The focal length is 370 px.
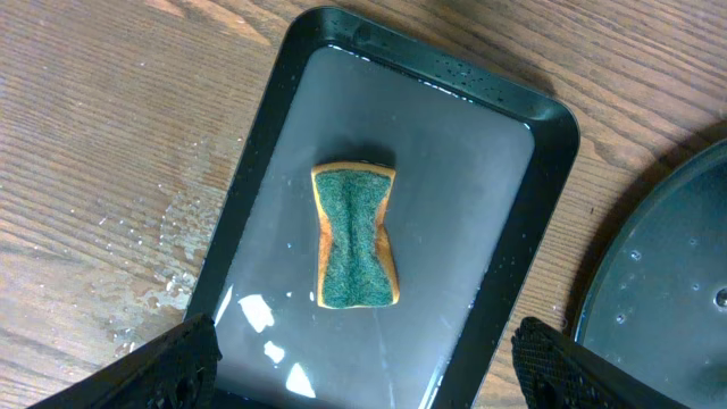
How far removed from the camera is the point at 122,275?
0.254 m

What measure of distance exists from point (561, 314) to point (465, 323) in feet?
0.243

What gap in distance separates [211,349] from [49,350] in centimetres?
25.1

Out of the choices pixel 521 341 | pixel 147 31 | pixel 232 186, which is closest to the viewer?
pixel 521 341

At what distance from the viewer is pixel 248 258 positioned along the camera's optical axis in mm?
256

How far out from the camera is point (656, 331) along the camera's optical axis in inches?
10.72

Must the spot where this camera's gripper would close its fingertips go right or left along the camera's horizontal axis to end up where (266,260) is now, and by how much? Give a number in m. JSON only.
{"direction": "left", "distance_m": 0.068}

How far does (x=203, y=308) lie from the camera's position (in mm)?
248

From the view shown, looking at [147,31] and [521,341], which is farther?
[147,31]

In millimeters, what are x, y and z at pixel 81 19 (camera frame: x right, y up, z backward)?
(-187, 122, -240)

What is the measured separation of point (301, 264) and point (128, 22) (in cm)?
19.8

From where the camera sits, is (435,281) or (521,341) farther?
(435,281)

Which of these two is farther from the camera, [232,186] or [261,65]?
[261,65]

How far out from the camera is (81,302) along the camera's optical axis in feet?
0.832

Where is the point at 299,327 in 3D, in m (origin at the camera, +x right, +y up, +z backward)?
(-0.047, -0.087, -0.262)

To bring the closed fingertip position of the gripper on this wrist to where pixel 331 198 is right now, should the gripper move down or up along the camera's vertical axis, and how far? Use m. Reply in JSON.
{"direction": "up", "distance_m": 0.038}

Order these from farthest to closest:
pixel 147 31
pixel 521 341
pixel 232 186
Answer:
pixel 147 31, pixel 232 186, pixel 521 341

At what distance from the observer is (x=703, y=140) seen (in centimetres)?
26.8

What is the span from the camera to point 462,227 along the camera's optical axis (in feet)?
0.862

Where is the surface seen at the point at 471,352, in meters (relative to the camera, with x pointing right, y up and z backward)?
(0.072, -0.101, -0.250)

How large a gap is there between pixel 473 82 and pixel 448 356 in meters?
0.192

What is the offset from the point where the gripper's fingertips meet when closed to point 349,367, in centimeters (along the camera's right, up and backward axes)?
(-1.1, -8.4, -17.1)

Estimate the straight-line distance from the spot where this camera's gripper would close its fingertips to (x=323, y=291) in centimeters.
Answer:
14.5

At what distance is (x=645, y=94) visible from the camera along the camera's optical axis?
263 millimetres

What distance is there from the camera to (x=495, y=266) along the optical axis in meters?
0.256

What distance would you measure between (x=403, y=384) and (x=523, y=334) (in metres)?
0.204

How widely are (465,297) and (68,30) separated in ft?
1.063
